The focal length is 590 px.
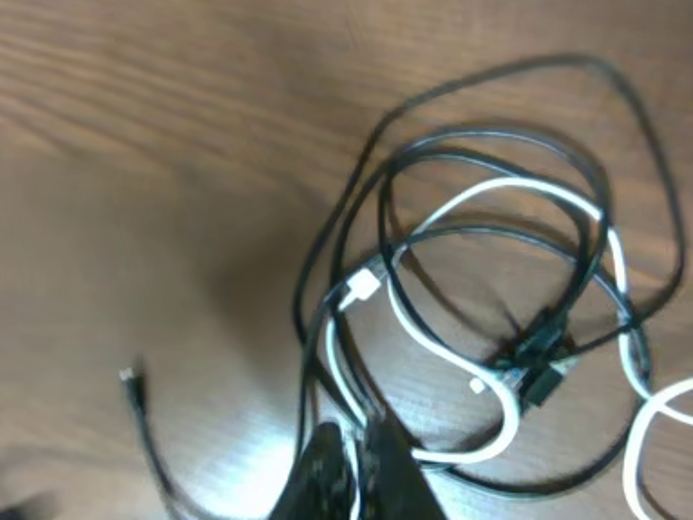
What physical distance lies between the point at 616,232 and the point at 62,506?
0.371m

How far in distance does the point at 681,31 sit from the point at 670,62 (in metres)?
0.016

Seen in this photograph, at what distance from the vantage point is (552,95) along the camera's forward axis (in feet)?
1.017

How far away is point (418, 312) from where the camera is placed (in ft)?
1.062

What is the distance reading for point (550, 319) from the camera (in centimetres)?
30.2

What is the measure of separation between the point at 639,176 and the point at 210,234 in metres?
0.239

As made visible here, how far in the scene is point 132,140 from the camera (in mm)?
368

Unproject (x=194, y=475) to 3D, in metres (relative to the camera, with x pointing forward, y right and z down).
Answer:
(0.353, -0.092, 0.130)

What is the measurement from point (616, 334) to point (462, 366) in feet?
0.259

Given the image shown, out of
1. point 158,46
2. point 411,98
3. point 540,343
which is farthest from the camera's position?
point 158,46

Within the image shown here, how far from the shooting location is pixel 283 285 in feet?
1.124

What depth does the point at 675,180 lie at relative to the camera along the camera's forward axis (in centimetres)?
29.5

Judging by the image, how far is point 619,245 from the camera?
300 mm

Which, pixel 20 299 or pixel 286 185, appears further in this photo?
pixel 20 299

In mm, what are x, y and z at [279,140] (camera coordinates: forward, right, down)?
(345, -40, -70)

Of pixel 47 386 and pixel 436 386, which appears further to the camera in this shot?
pixel 47 386

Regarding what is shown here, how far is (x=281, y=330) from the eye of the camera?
342 millimetres

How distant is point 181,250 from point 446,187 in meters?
0.163

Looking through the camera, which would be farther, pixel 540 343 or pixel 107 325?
pixel 107 325

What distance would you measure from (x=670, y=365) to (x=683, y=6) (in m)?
0.181

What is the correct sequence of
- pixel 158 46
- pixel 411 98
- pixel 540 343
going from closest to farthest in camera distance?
1. pixel 540 343
2. pixel 411 98
3. pixel 158 46

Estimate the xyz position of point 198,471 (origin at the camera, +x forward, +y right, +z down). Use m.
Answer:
(0.352, -0.089, 0.127)

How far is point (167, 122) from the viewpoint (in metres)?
0.362
